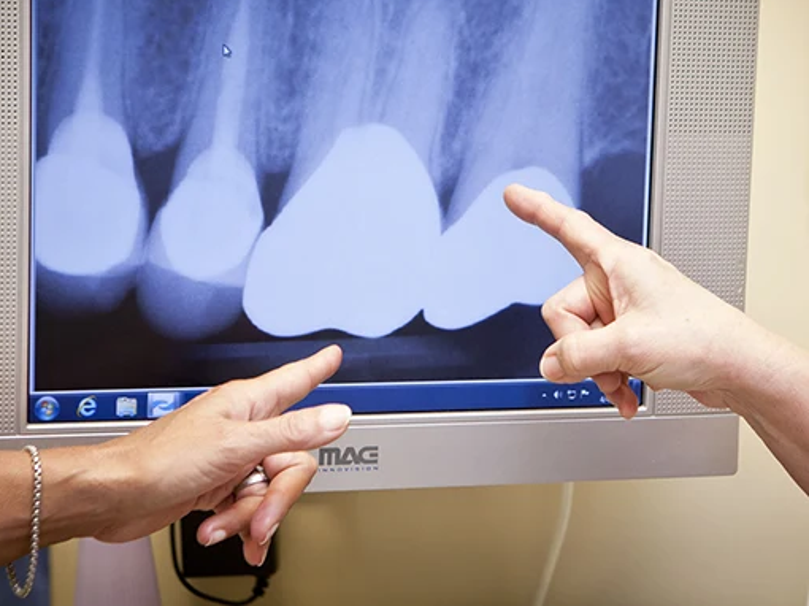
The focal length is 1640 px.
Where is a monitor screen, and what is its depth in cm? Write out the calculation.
Pixel: (324, 140)
Opposite edges: (34, 211), (652, 64)
Size in the image = √((652 − 34)² + (211 − 64)²) = 635 px
Real size ≈ 33.1 cm
Distance from the camera = focal length × real size / size in the image = 1640 × 33.1 / 635 = 85.5 cm
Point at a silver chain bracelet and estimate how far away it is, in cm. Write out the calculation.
Pixel: (32, 530)
Opposite edges: (23, 597), (38, 451)
Size in the image = √((38 − 23)² + (597 − 451)²) = 147 px
Real size ≈ 7.0 cm
Distance from the camera = focal length × real size / size in the image = 1640 × 7.0 / 147 = 78.1 cm
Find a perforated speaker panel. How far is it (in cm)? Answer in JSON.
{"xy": [713, 102], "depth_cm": 88.2}
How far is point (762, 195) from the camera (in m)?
1.06
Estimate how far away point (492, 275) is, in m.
0.88
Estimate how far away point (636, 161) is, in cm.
88.1
